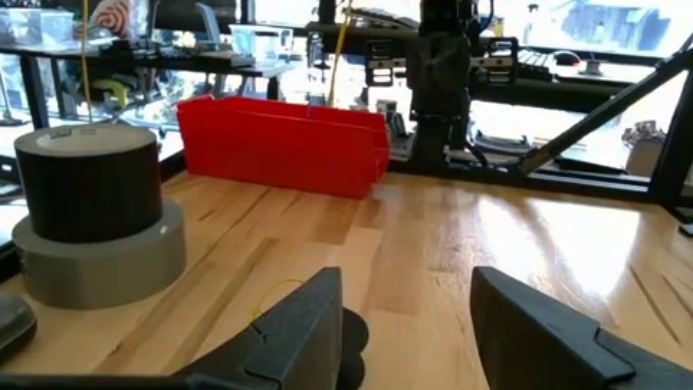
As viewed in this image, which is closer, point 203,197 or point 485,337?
point 485,337

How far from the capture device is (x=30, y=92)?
2.77 m

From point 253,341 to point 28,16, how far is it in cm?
302.6

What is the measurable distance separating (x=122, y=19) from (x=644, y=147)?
11.103 feet

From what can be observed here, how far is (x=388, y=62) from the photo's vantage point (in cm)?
60.5

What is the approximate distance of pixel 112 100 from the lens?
11.465ft

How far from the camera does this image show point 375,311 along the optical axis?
15.90 inches

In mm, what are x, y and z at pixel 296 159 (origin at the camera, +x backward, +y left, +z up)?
(-647, 68, 49)

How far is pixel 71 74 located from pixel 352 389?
3.67m

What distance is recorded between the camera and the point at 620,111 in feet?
2.28

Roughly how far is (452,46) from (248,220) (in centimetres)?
32.3

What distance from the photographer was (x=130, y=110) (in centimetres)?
353.7

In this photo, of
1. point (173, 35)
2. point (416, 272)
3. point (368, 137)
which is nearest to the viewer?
point (416, 272)

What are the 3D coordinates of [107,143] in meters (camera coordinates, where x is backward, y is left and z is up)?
(-0.417, 0.213, 0.046)

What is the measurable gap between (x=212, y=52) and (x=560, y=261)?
217.9cm

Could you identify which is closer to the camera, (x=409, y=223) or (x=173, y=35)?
(x=409, y=223)

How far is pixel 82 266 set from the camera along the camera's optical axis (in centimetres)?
36.8

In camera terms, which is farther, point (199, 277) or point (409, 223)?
point (409, 223)

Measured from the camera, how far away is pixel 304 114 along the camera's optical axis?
0.71m

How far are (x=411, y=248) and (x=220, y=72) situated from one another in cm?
193.3

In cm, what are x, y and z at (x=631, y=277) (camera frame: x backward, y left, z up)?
(-49.7, -31.2, -9.0)

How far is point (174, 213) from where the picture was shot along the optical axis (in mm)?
448

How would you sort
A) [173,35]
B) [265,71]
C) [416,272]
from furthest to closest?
1. [173,35]
2. [265,71]
3. [416,272]
